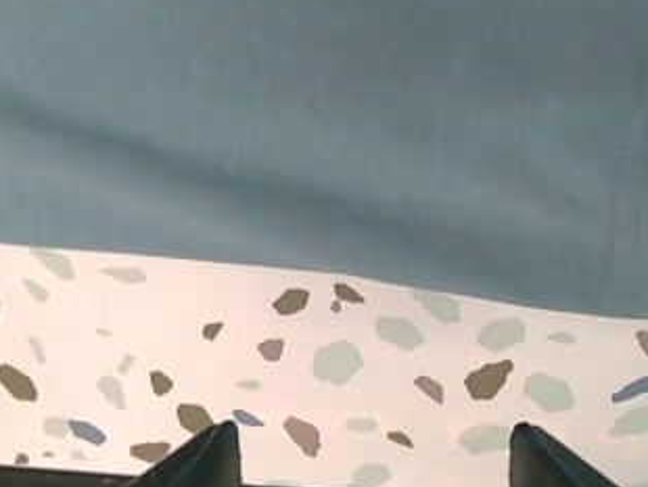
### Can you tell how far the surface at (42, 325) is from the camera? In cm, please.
29 cm.

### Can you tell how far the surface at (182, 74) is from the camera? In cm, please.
22 cm.

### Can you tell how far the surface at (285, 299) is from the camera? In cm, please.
26 cm.

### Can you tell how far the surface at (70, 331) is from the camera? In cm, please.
29 cm.

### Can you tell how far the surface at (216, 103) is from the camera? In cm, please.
23 cm.

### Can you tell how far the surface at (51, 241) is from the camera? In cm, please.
27 cm.

